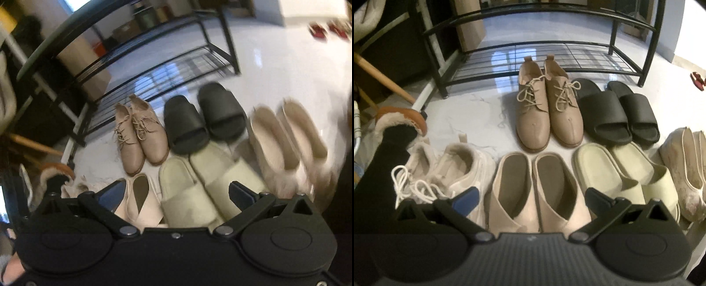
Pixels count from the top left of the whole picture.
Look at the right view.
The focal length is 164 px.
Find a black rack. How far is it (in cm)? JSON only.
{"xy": [543, 47], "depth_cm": 73.2}
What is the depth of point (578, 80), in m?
0.480
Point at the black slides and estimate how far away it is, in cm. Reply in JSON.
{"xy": [618, 112], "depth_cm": 35.6}
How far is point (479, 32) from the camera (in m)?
0.837
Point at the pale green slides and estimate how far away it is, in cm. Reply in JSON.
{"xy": [623, 177], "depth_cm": 30.9}
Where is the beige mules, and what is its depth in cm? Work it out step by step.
Location: (539, 189)
Edges: (538, 198), (580, 191)
Size in pixels = sqrt((580 - 538)**2 + (198 - 191)**2) = 43 px
Actual size ~ 7.6 cm
Distance = focal length * actual size / size in pixels = 164 * 7.6 / 43 = 29.0 cm
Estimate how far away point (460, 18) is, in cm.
33.7
